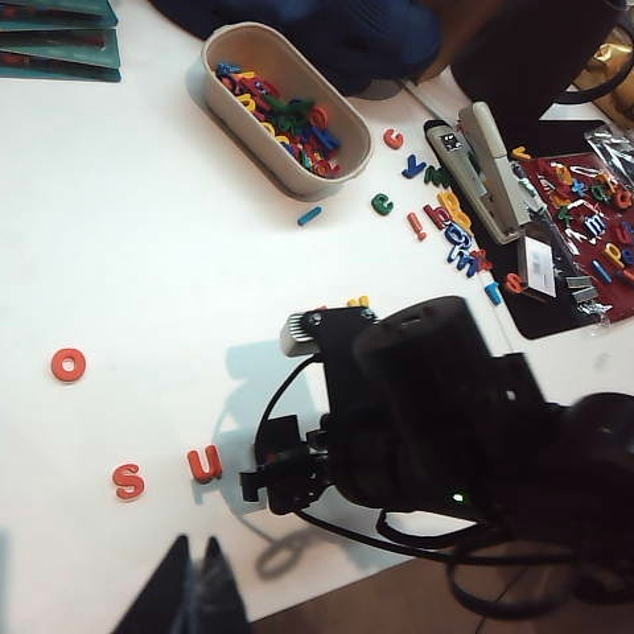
**Question:** Would the red letter located at [124, 476] remain out ahead of the end effector after it moves 12 cm forward? Return JSON.
**Answer:** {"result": true}

**Question:** left shift needed to align gripper with the red letter located at [124, 476]? Return JSON.
**Answer:** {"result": true}

